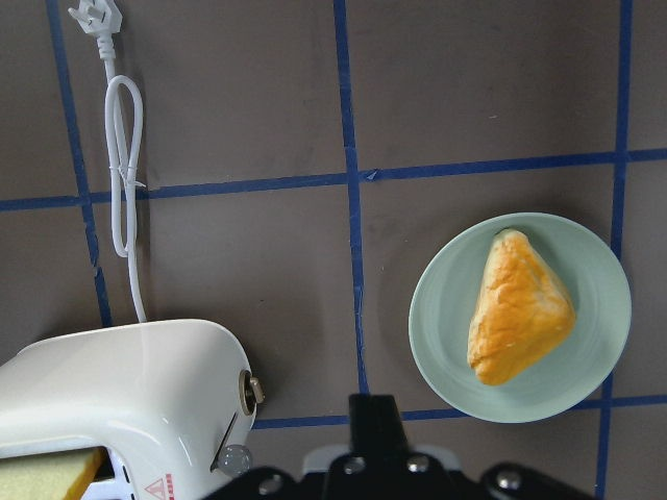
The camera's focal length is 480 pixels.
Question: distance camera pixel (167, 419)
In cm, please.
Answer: 31.9 centimeters

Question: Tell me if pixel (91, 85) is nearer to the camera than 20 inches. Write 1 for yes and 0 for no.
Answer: 1

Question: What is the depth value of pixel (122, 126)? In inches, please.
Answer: 16.3 inches

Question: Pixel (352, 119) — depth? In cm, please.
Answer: 41.9 centimeters

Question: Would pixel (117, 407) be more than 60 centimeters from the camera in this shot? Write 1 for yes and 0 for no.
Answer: 0

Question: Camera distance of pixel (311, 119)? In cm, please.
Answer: 42.0 centimeters

